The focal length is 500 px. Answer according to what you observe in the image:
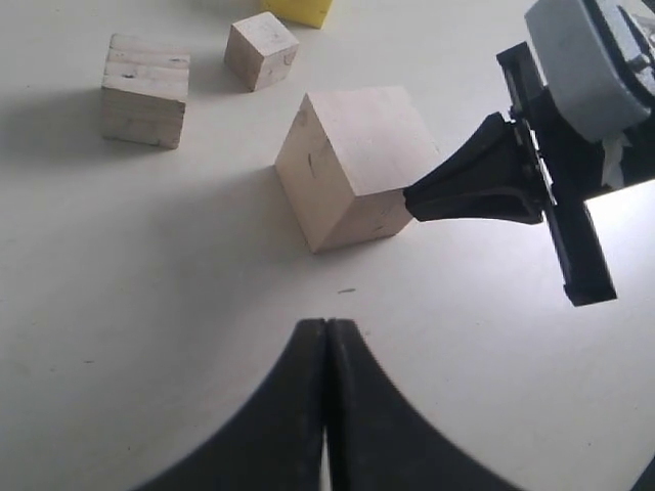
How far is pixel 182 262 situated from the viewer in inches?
12.67

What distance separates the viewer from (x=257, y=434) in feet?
0.233

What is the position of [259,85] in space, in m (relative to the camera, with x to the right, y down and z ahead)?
(-0.054, -0.112, 0.413)

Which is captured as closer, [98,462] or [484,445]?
[98,462]

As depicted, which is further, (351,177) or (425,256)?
(425,256)

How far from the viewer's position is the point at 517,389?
362 mm

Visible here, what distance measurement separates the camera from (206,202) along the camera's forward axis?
349 millimetres

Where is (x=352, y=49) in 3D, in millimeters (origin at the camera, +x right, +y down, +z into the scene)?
(26, -167, 487)

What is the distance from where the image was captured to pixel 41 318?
10.97 inches

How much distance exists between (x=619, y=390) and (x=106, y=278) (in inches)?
15.06

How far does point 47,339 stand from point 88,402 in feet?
0.136

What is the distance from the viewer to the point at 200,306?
31.2 cm

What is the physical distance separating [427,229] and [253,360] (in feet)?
0.590

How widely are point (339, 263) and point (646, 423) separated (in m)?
0.267

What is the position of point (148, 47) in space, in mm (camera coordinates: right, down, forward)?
(-118, -117, 340)

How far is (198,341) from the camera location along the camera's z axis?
0.301m

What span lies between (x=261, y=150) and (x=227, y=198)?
0.176 ft

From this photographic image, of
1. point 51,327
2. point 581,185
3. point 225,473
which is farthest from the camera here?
point 51,327

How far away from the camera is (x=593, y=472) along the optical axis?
351mm

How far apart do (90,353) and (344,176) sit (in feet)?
0.568

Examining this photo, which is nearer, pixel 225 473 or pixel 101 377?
pixel 225 473

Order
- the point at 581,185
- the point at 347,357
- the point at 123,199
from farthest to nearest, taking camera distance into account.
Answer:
the point at 123,199, the point at 581,185, the point at 347,357

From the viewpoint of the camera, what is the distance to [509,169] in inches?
10.11
